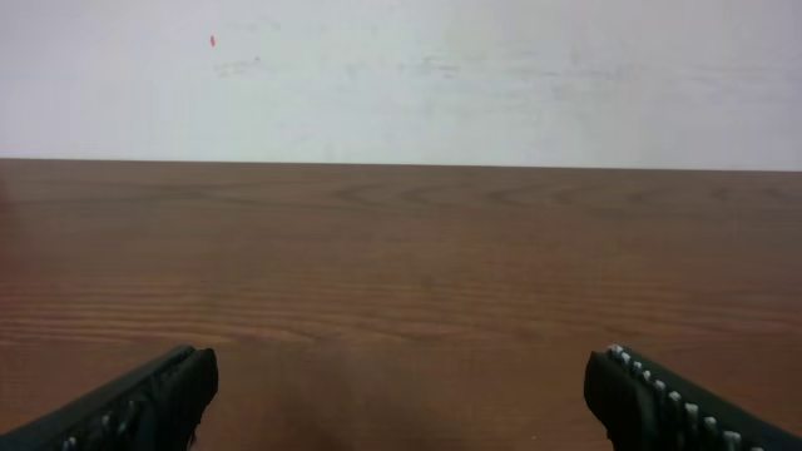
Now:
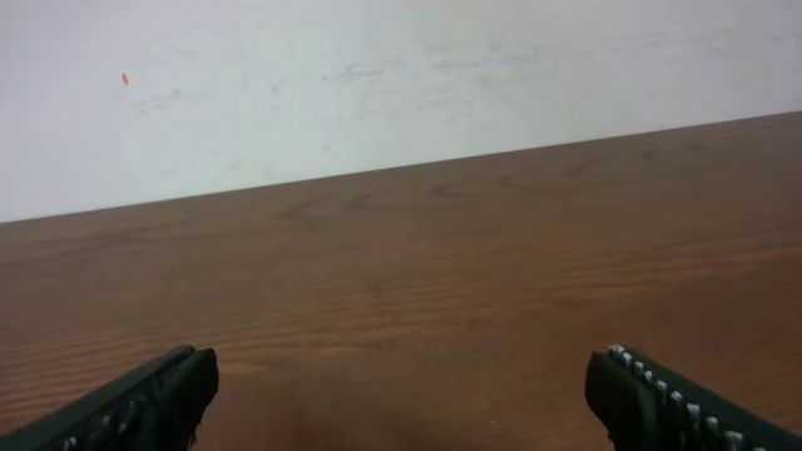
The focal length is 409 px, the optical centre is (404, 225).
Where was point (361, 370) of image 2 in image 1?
[405, 360]
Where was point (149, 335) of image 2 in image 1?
[204, 289]
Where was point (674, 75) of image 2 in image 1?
[763, 115]
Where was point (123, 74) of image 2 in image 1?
[211, 36]
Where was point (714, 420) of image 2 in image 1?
on the gripper
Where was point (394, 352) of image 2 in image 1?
[439, 349]
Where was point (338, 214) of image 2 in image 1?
[394, 203]
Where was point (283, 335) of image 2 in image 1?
[332, 312]
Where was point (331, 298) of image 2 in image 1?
[381, 285]
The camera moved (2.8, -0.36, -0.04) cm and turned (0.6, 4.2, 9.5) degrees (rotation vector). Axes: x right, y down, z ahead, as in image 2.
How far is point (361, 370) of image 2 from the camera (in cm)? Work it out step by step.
Match in image 1: (405, 360)
Lens distortion: small
With the camera's turn undone = (405, 360) rotated by (-0.6, -4.2, -9.5) degrees = (398, 365)
Shift in x = 398 − 361 = 37 px
Pixels from centre = 398 − 404 = -6 px
Depth = (focal length × move right − pixels from centre × move ahead) ÷ shift = (409 × 2.8 − (-6) × (-0.04)) ÷ 37 = (1145.2 − 0.24) ÷ 37 = 1144.96 ÷ 37 = 30.9 cm
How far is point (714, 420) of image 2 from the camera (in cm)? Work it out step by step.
Match in image 1: it moves with the camera, so can't triangulate
Estimated depth ≈ 6.2 cm
